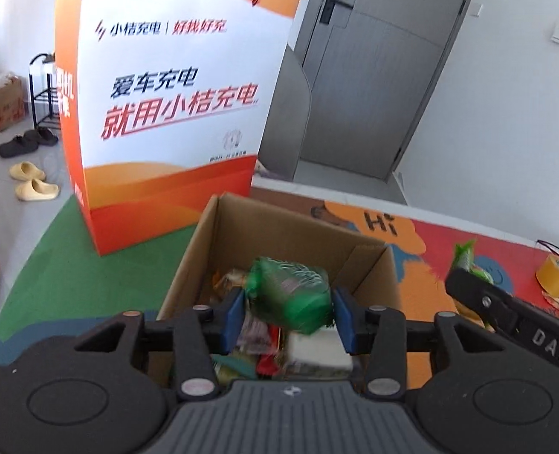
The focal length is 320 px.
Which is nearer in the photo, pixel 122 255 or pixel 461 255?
pixel 461 255

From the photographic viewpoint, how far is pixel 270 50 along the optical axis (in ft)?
0.88

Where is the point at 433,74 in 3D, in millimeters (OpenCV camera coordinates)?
(928, -918, 1595)

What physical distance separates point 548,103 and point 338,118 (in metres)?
1.24

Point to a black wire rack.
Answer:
(43,98)

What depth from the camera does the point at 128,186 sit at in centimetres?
26.9

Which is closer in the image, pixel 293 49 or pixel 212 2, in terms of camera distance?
pixel 212 2

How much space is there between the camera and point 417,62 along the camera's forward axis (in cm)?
156.1

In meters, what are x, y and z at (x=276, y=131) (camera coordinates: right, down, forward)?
(-0.010, -0.261, 0.844)

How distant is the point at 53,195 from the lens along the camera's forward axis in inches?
50.11

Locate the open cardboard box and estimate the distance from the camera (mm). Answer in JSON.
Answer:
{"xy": [282, 227], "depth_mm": 261}

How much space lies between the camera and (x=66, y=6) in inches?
5.77

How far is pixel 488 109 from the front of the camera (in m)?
1.17

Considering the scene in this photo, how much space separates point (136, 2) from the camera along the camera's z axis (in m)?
0.16

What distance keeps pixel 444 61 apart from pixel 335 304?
1.97 m

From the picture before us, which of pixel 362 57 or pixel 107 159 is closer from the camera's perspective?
pixel 107 159

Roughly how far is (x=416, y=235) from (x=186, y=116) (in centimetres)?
37.3

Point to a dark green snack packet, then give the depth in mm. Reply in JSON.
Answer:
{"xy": [290, 296], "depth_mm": 133}

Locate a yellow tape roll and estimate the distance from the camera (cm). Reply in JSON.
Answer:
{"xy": [553, 274], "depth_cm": 42.5}

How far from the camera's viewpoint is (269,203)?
1.418 ft

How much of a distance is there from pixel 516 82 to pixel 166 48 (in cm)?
141.6
